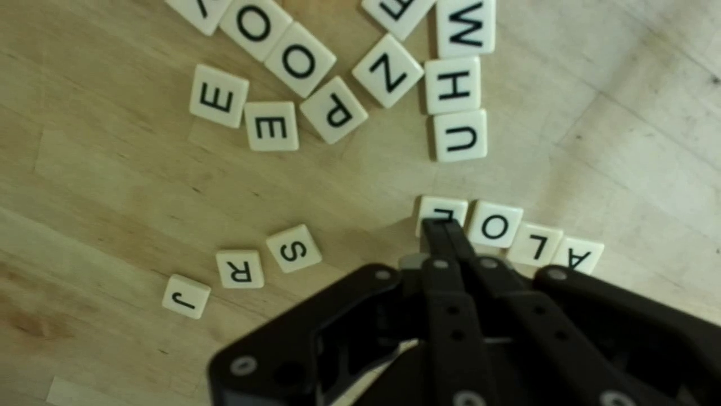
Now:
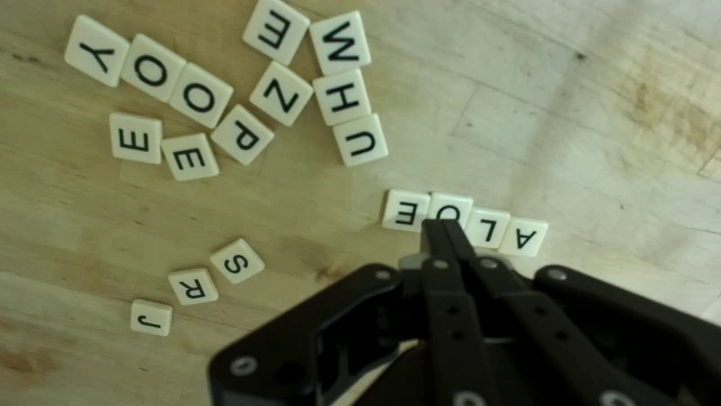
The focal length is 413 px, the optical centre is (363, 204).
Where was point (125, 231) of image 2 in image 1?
[180, 197]
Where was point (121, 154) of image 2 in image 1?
[198, 111]
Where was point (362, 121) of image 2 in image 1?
[468, 115]
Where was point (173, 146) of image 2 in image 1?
[257, 111]
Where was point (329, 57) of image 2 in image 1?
[450, 39]
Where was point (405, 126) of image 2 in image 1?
[510, 127]
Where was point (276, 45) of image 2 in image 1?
[396, 16]
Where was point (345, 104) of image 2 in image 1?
[454, 92]
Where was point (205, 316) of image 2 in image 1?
[244, 304]
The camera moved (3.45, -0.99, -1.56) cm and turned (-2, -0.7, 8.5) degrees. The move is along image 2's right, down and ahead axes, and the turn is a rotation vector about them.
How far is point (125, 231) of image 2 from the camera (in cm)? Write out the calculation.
Match in image 1: (180, 197)
Lens distortion: small
Corrected for the turn = (180, 197) rotated by (2, 0.7, -8.5) degrees = (186, 209)
Shift in x = 186 - 125 = 61 px
Pixels from centre = 186 - 363 = -177 px
Depth = (focal length * move right - pixels from centre * move ahead) / shift = (413 * 3.45 - (-177) * (-1.56)) / 61 = (1424.85 - 276.12) / 61 = 1148.73 / 61 = 18.8 cm
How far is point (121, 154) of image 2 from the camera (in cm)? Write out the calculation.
Match in image 1: (198, 111)
Lens distortion: small
Corrected for the turn = (198, 111) rotated by (2, 0.7, -8.5) degrees = (190, 121)
Shift in x = 190 - 121 = 69 px
Pixels from centre = 190 - 363 = -173 px
Depth = (focal length * move right - pixels from centre * move ahead) / shift = (413 * 3.45 - (-173) * (-1.56)) / 69 = (1424.85 - 269.88) / 69 = 1154.97 / 69 = 16.7 cm
